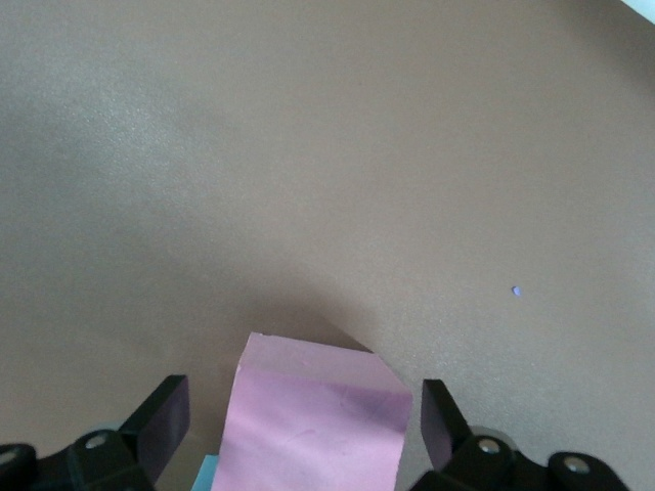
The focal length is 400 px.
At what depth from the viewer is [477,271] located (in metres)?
0.205

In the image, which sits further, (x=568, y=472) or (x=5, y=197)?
(x=5, y=197)

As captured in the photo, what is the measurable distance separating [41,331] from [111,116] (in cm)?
10.7

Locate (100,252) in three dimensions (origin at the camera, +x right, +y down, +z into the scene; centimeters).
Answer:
(-10.9, 0.1, 18.7)

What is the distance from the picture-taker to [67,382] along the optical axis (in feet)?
0.609

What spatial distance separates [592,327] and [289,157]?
7.23 inches

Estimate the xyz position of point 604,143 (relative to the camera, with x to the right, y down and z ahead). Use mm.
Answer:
(148, -57, 212)

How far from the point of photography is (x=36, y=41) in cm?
18.5

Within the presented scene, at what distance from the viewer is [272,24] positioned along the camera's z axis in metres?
0.196

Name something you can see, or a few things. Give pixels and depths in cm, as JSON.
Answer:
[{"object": "pink foam cube", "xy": [311, 419], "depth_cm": 13.5}]

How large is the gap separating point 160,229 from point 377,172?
0.360ft

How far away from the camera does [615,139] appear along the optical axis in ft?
0.698

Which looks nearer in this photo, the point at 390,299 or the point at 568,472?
the point at 568,472

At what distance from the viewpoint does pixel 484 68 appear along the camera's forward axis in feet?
0.676

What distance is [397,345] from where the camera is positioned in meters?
0.201

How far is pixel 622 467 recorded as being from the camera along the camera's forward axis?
212 mm

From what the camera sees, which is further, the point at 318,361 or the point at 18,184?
the point at 18,184

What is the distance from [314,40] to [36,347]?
200 mm
